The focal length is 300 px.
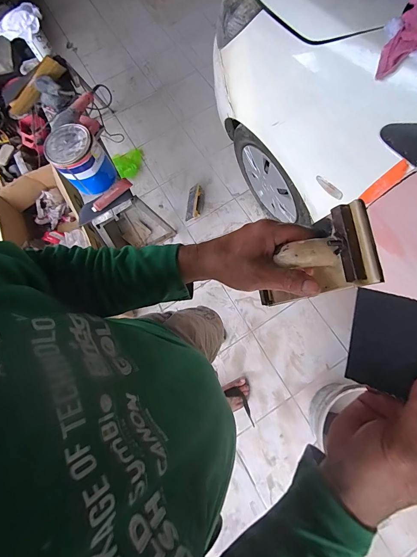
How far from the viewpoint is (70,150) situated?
1.05 metres

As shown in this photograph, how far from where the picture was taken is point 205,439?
38.3 cm

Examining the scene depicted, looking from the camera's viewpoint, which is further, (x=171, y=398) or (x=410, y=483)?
(x=171, y=398)

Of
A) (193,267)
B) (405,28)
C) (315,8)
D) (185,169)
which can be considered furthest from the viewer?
(185,169)

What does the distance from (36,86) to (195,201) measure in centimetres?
92.7

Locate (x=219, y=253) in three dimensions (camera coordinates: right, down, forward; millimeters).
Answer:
(13, -31, 333)

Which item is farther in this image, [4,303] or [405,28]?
[405,28]

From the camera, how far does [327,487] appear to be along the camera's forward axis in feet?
0.97

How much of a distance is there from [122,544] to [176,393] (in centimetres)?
15.8

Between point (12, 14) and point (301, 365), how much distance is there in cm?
216.4

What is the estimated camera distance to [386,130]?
0.57 metres

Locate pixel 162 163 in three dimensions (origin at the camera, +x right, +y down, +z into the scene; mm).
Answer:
(-284, -733, 1819)

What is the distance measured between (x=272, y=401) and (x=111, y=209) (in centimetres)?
108.4

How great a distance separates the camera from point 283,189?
47.11 inches

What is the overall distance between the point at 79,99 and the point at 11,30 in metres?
0.62

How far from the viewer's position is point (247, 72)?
0.90m

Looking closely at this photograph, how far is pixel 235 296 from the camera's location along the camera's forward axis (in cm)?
156.0

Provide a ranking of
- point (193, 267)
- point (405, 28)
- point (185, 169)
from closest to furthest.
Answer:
point (193, 267)
point (405, 28)
point (185, 169)

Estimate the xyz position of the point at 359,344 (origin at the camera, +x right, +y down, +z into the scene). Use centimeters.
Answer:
(14.4, 5.9, 29.7)

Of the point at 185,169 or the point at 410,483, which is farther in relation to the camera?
the point at 185,169

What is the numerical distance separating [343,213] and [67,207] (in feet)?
5.73

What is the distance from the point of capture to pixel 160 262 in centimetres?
36.0

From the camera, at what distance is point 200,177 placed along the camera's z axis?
1.76m
